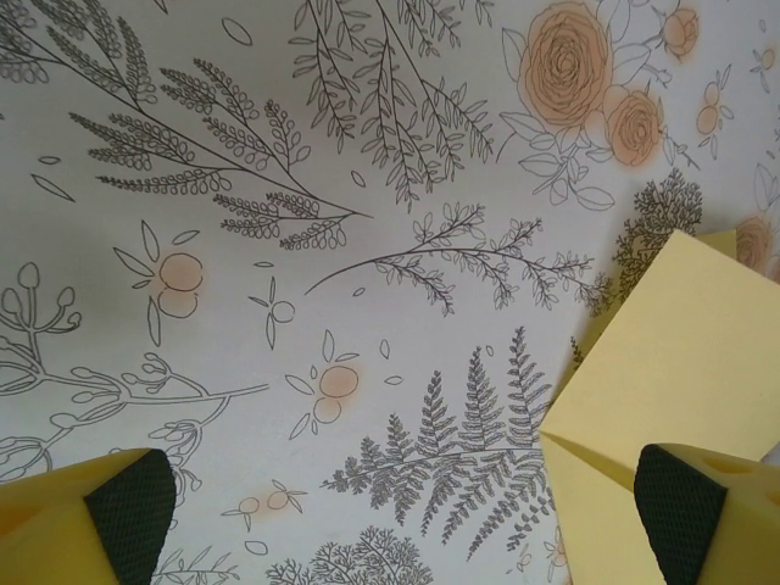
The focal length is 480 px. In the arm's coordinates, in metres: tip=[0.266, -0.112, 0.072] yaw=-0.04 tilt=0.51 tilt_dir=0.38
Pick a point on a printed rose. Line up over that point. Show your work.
Printed rose: at (564, 82)
Going straight down, the gripper lands at: (312, 363)
Error right in the image ≈ 0.092 m
Error up in the image ≈ 0.085 m
Image right, in the arm's axes = (cos(yaw), sin(yaw)) = (cos(-0.04), sin(-0.04)) = (0.999, -0.040)
Image up, in the arm's axes = (-sin(yaw), cos(yaw)) = (0.040, 0.999)
Move = error right × image right + error up × image up = 0.092 × (0.999, -0.040) + 0.085 × (0.040, 0.999) = (0.095, 0.081) m
Goal = tip + move = (0.266, -0.112) + (0.095, 0.081) = (0.361, -0.031) m
Distance to move = √(0.095² + 0.081²) = 0.125 m
Lined up before moving (within 0.02 m)? 0.125 ≥ 0.02, so no
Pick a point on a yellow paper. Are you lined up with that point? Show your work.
Yellow paper: at (684, 366)
Going straight down, the gripper lands at: (312, 363)
Error right in the image ≈ 0.145 m
Error up in the image ≈ -0.022 m
Image right, in the arm's axes = (cos(yaw), sin(yaw)) = (cos(-0.04), sin(-0.04)) = (0.999, -0.040)
Image up, in the arm's axes = (-sin(yaw), cos(yaw)) = (0.040, 0.999)
Move = error right × image right + error up × image up = 0.145 × (0.999, -0.040) + (-0.022) × (0.040, 0.999) = (0.144, -0.028) m
Goal = tip + move = (0.266, -0.112) + (0.144, -0.028) = (0.410, -0.140) m
Distance to move = √(0.144² + (-0.028)²) = 0.147 m
Lined up (within 0.02 m)? 0.147 ≥ 0.02, so no
